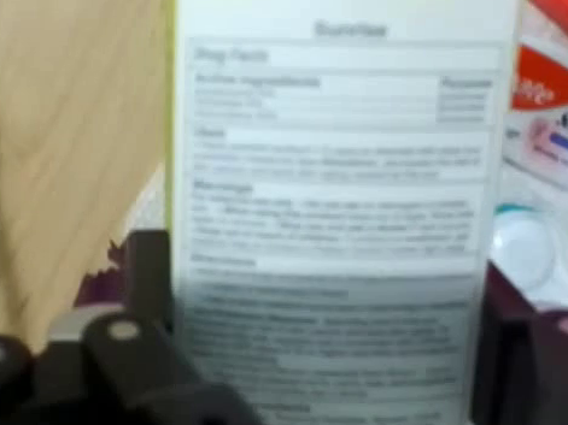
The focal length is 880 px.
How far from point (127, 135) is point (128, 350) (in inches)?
6.10

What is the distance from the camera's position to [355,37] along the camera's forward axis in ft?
0.427

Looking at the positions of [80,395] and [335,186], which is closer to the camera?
[80,395]

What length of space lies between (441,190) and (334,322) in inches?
1.06

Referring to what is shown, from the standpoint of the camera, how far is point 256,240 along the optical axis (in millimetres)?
141

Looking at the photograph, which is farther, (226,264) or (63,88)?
(63,88)

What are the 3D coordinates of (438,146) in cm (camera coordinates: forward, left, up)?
(13.8, -2.3, 1.0)

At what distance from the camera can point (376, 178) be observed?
0.455ft

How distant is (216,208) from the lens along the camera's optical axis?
0.139m

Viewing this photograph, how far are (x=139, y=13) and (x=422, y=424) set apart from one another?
157mm

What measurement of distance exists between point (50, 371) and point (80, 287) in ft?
0.501

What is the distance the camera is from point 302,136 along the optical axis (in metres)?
0.135

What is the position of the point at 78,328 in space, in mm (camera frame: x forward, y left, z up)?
(133, 31, -18)

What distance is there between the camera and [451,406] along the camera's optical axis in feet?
0.500

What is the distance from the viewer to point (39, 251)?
26.7cm

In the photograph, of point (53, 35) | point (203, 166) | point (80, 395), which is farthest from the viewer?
point (53, 35)

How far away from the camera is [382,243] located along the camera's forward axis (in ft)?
0.467

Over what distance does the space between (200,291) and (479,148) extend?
48mm

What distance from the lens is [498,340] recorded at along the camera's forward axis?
0.143 meters

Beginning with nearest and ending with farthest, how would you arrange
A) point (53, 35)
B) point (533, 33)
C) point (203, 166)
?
1. point (203, 166)
2. point (53, 35)
3. point (533, 33)

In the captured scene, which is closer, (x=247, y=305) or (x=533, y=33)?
(x=247, y=305)

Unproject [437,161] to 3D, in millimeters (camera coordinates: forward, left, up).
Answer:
(138, -22, 8)
